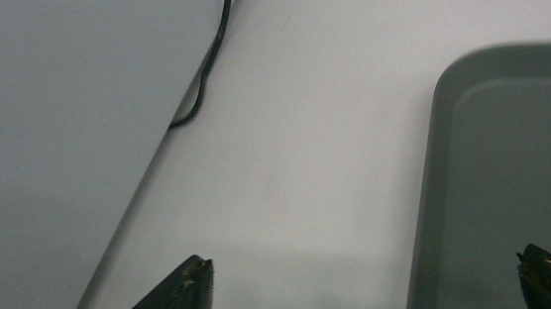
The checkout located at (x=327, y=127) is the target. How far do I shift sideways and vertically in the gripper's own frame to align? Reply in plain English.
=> It's 0.2 in to the left and 0.8 in down.
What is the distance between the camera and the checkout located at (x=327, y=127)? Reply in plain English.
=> Approximately 8.7 in.
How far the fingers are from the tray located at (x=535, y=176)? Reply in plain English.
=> approx 4.3 in
